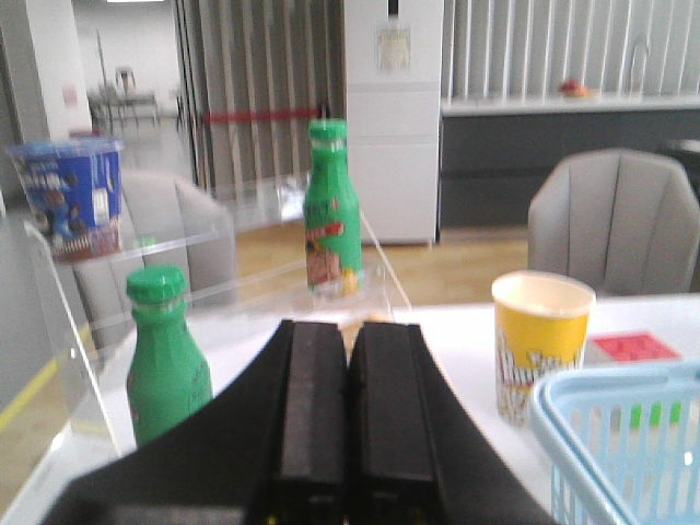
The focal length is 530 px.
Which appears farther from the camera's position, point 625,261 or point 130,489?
point 625,261

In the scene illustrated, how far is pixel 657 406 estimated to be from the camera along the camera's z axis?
48.5 cm

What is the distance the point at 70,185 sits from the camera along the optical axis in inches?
18.76

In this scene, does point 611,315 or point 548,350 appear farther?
point 611,315

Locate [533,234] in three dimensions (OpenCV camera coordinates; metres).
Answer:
(0.585, -0.012, 1.725)

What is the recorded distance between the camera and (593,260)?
71.09 inches

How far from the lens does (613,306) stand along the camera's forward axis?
1.011 meters

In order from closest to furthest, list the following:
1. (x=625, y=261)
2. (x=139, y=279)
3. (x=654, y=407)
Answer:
(x=139, y=279) → (x=654, y=407) → (x=625, y=261)

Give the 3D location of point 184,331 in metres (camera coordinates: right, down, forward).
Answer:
(-0.133, 0.075, 0.430)

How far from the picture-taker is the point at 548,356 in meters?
0.634

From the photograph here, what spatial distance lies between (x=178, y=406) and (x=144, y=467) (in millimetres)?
389

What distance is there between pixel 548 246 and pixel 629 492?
1.326 metres

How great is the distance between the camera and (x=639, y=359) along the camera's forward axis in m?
0.676

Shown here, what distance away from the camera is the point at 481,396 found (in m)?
0.755

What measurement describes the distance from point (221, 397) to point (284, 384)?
0.011 m

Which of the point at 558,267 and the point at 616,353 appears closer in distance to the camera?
the point at 616,353

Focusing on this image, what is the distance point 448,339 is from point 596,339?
0.818ft

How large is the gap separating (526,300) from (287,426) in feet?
2.177

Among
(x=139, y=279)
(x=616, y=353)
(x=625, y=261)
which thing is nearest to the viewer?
(x=139, y=279)

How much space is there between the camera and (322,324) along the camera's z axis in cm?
11.5

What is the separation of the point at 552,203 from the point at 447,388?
1.757 m

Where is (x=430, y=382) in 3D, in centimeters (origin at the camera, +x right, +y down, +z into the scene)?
(1.4, 2.5, 9.2)

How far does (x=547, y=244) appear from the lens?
5.753ft
